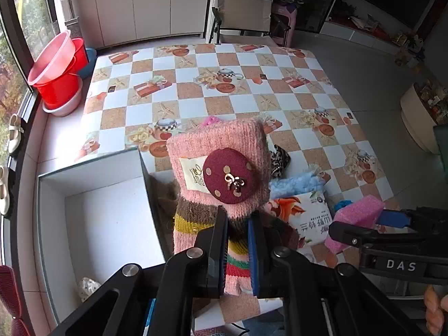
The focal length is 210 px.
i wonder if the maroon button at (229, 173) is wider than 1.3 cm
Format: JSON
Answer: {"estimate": true}
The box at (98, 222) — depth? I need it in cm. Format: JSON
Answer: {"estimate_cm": 31.7}
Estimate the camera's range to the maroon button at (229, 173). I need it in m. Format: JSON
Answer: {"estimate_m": 0.098}
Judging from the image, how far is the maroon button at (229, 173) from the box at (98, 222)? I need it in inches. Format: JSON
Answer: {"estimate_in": 13.9}
